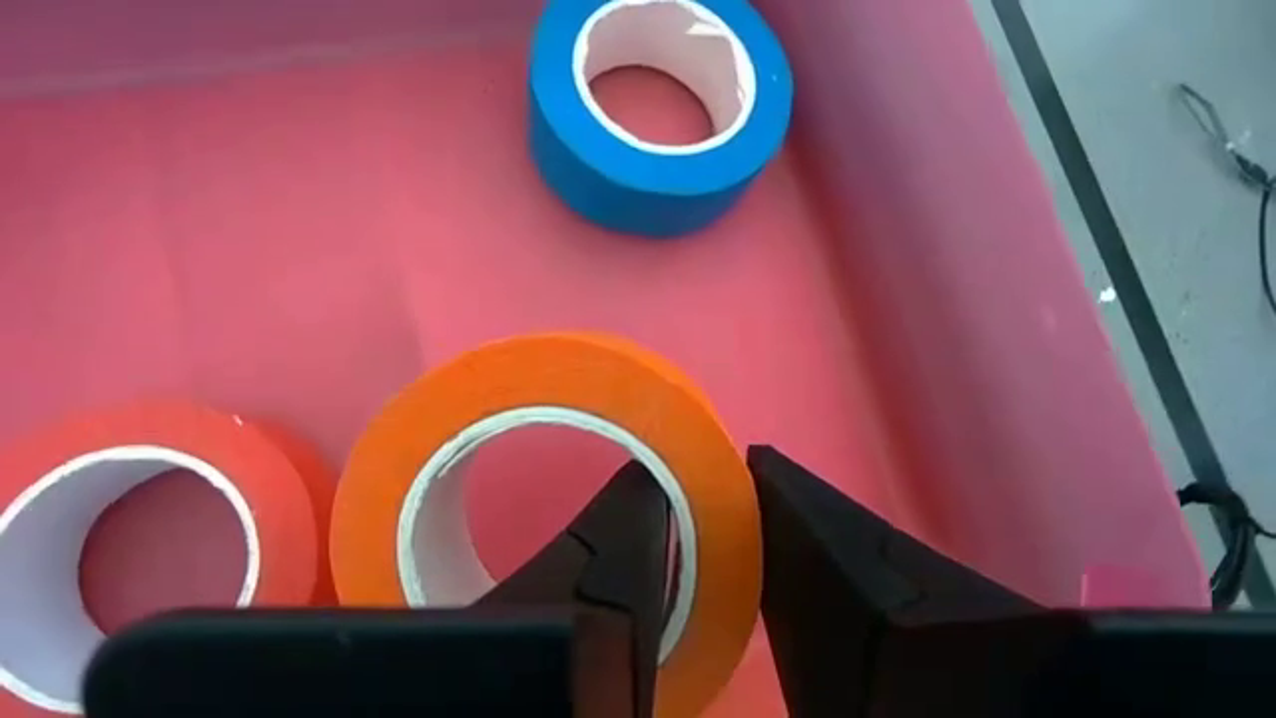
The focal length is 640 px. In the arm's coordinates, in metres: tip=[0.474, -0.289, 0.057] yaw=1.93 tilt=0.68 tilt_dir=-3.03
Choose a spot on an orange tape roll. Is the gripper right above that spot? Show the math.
Orange tape roll: pixel (523, 479)
Going straight down, the gripper lands at: (702, 471)
Error right in the image ≈ -0.029 m
Error up in the image ≈ 0.002 m
Image right, in the arm's axes = (cos(yaw), sin(yaw)) = (cos(1.93), sin(1.93)) = (-0.352, 0.936)
Image up, in the arm's axes = (-sin(yaw), cos(yaw)) = (-0.936, -0.352)
Move = error right × image right + error up × image up = -0.029 × (-0.352, 0.936) + 0.002 × (-0.936, -0.352) = (0.008, -0.028) m
Goal = tip + move = (0.474, -0.289) + (0.008, -0.028) = (0.482, -0.317) m
Distance to move = √(0.008² + (-0.028)²) = 0.029 m
Lined up (within 0.02 m)? 0.029 ≥ 0.02, so no
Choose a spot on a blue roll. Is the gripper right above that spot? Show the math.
Blue roll: pixel (658, 90)
Going straight down, the gripper lands at: (702, 471)
Error right in the image ≈ 0.002 m
Error up in the image ≈ 0.109 m
Image right, in the arm's axes = (cos(yaw), sin(yaw)) = (cos(1.93), sin(1.93)) = (-0.352, 0.936)
Image up, in the arm's axes = (-sin(yaw), cos(yaw)) = (-0.936, -0.352)
Move = error right × image right + error up × image up = 0.002 × (-0.352, 0.936) + 0.109 × (-0.936, -0.352) = (-0.103, -0.036) m
Goal = tip + move = (0.474, -0.289) + (-0.103, -0.036) = (0.371, -0.325) m
Distance to move = √((-0.103)² + (-0.036)²) = 0.109 m
Lined up (within 0.02 m)? 0.109 ≥ 0.02, so no
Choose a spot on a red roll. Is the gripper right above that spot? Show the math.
Red roll: pixel (148, 523)
Going straight down, the gripper lands at: (702, 471)
Error right in the image ≈ -0.106 m
Error up in the image ≈ -0.008 m
Image right, in the arm's axes = (cos(yaw), sin(yaw)) = (cos(1.93), sin(1.93)) = (-0.352, 0.936)
Image up, in the arm's axes = (-sin(yaw), cos(yaw)) = (-0.936, -0.352)
Move = error right × image right + error up × image up = -0.106 × (-0.352, 0.936) + (-0.008) × (-0.936, -0.352) = (0.045, -0.096) m
Goal = tip + move = (0.474, -0.289) + (0.045, -0.096) = (0.519, -0.385) m
Distance to move = √(0.045² + (-0.096)²) = 0.106 m
Lined up (within 0.02 m)? 0.106 ≥ 0.02, so no
